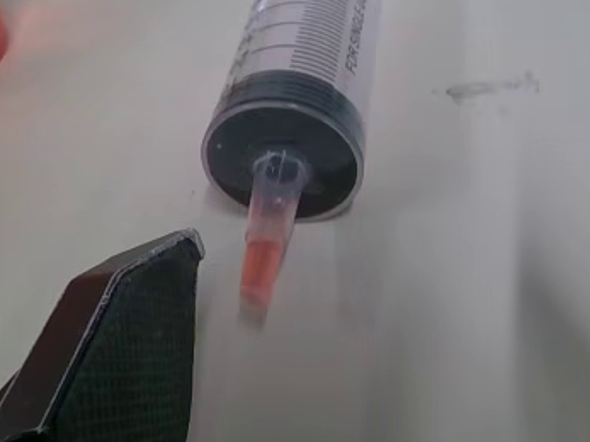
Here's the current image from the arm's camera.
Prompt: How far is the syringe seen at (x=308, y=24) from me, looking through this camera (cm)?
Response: 15.1

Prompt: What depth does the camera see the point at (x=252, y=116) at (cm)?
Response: 12.9

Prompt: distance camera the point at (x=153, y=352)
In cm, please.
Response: 8.3

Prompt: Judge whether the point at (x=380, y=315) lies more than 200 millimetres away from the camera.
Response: No

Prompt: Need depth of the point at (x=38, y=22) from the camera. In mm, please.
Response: 213

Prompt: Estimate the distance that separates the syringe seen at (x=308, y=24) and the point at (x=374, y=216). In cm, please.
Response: 4.7

